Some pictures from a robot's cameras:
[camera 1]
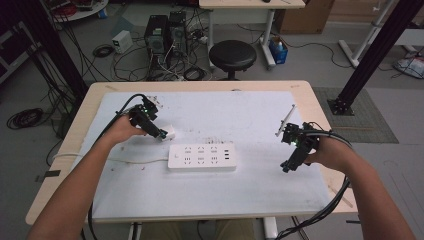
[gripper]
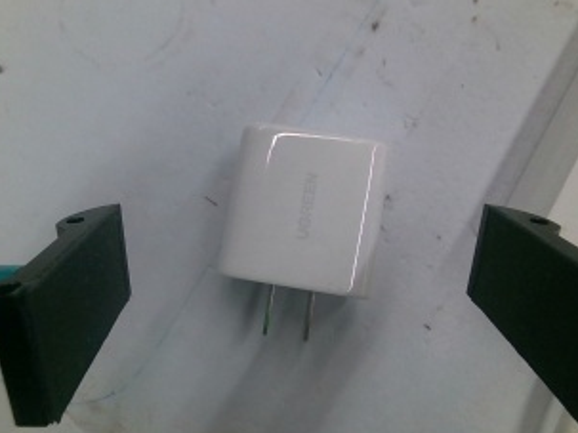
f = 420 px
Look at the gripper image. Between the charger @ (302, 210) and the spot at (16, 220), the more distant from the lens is the spot at (16, 220).
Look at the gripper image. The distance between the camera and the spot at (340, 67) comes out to 16.0 centimetres.
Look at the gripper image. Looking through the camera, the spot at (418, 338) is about 14.4 centimetres away.
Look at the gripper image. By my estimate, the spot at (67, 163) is 14.8 centimetres from the camera.
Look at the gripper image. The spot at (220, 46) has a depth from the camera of 15.9 centimetres.
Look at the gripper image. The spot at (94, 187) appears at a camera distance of 14.7 centimetres.
